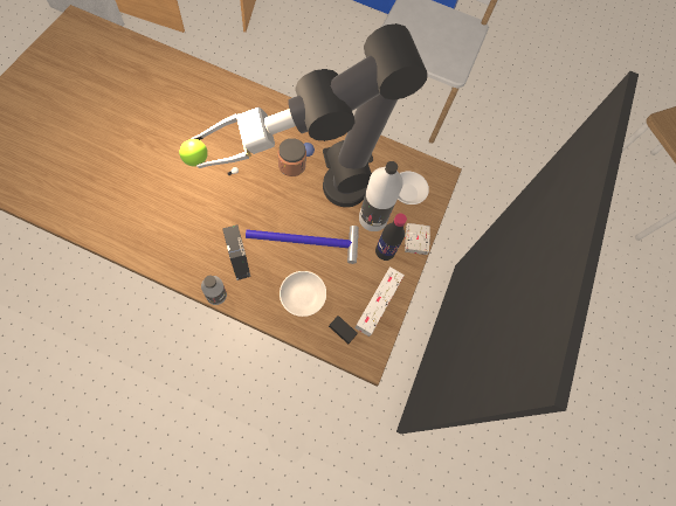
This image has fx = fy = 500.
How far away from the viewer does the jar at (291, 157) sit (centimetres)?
146

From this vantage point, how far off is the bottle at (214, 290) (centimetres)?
129

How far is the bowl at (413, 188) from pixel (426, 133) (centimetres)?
106

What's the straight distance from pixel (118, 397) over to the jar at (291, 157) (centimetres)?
120

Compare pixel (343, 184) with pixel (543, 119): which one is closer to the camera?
pixel (343, 184)

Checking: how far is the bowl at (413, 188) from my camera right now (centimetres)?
157

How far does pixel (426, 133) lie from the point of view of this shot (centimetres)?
252

